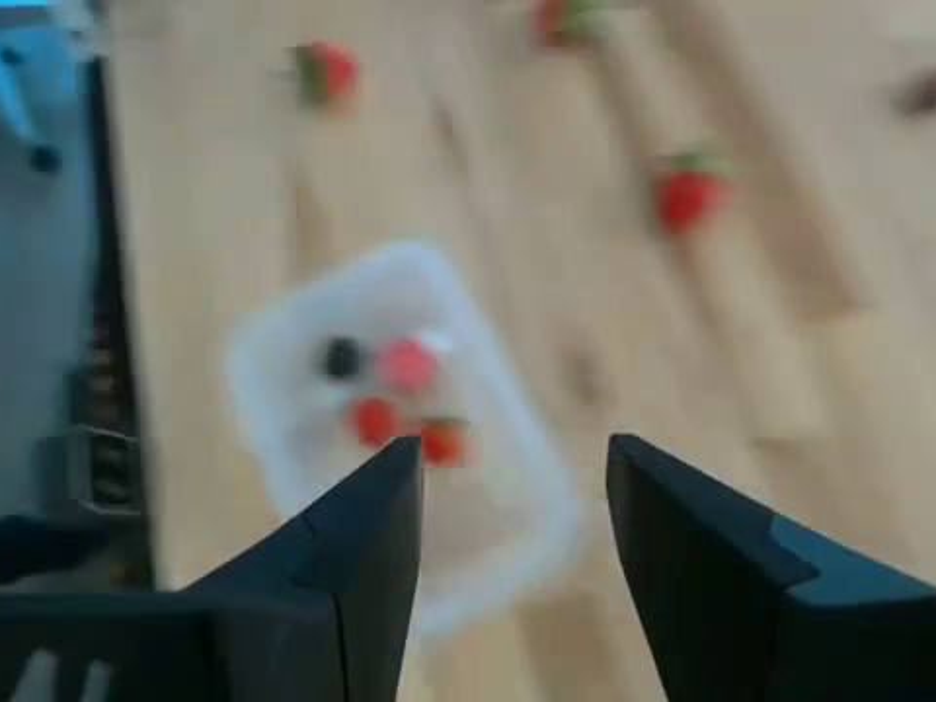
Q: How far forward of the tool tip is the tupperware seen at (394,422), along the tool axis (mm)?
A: Approximately 209 mm.
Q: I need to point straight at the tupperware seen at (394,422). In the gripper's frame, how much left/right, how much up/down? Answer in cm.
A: Move the gripper 4.5 cm to the left and 9.7 cm down.
